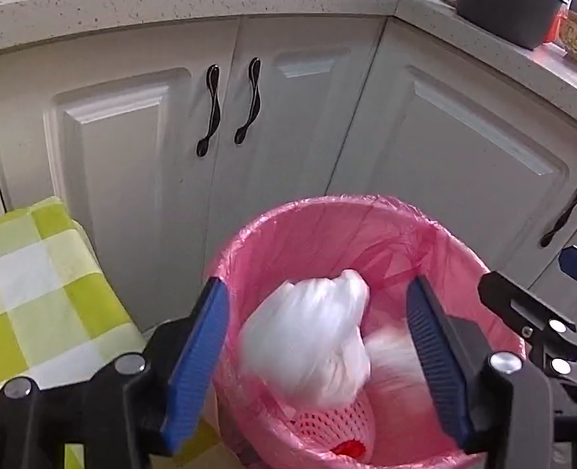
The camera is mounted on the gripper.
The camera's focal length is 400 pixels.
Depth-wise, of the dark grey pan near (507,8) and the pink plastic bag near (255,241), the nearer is the pink plastic bag.
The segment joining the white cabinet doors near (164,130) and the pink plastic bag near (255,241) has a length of 0.227 metres.
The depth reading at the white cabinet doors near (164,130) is 0.451 metres.
